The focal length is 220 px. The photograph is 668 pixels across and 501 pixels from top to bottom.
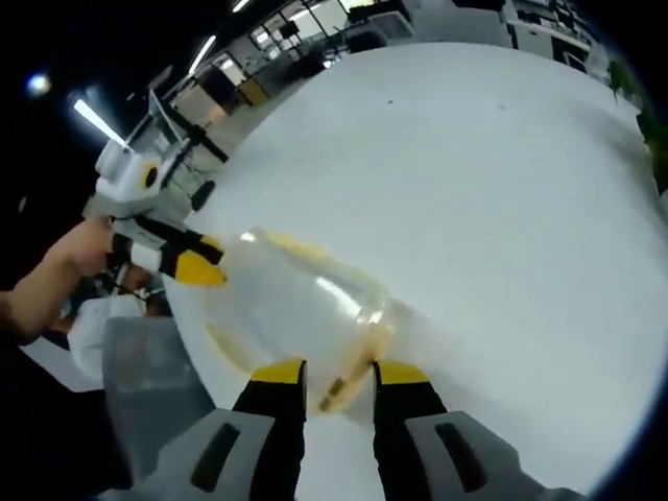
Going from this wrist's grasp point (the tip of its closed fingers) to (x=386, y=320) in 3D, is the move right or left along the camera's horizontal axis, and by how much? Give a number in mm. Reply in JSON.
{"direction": "right", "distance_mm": 32}

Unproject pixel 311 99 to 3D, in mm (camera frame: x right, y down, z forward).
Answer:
(-78, -467, 526)

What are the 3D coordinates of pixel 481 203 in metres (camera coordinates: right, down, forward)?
(0.149, -0.057, 0.189)

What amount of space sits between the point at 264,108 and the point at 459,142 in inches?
174.46

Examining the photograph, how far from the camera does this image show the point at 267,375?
84 millimetres

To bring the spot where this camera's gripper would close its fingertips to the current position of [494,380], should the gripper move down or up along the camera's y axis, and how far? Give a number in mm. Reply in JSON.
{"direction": "down", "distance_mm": 43}

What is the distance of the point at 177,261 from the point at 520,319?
0.295 m

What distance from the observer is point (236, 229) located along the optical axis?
0.369 meters

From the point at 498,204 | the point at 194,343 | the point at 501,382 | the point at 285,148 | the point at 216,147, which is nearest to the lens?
the point at 501,382

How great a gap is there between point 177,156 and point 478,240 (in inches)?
31.61

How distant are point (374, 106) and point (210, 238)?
1.226 ft

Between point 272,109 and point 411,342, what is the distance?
162.72 inches

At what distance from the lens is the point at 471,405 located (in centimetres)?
12.3

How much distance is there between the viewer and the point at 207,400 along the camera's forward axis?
253mm

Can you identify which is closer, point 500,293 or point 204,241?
point 500,293

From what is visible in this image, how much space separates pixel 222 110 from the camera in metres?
4.000

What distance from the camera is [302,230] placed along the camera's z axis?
28.6cm

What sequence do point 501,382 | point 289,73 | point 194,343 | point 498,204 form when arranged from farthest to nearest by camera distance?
point 289,73, point 194,343, point 498,204, point 501,382

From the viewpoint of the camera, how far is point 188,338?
316 mm

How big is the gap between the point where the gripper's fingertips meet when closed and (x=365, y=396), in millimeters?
78

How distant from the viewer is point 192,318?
0.330 metres

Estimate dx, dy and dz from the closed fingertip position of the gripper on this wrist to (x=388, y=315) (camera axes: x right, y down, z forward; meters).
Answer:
(0.034, -0.004, 0.063)

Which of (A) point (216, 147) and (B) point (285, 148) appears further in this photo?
(A) point (216, 147)

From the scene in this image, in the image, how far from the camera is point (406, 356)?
168mm

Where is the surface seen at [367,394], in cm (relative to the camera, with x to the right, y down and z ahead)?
(2.6, 12.0, 16.7)

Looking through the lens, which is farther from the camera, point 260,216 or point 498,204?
point 260,216

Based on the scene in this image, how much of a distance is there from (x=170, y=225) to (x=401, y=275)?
25.7 centimetres
